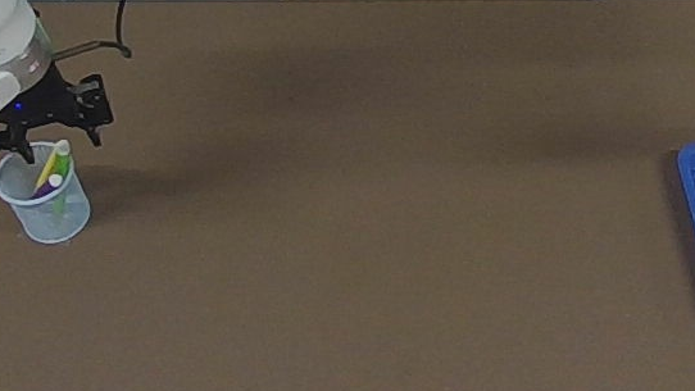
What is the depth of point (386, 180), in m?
1.052
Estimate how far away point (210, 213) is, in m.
1.018
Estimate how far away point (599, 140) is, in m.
1.095
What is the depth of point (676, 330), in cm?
93.3
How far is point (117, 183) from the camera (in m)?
1.042
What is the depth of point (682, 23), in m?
1.215
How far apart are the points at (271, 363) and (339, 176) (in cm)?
26.6
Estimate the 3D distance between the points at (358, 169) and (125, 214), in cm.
30.7
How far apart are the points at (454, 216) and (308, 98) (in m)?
0.281
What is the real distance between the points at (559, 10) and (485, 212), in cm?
39.8
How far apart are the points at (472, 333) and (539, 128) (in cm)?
32.4
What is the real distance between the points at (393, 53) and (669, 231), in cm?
46.7
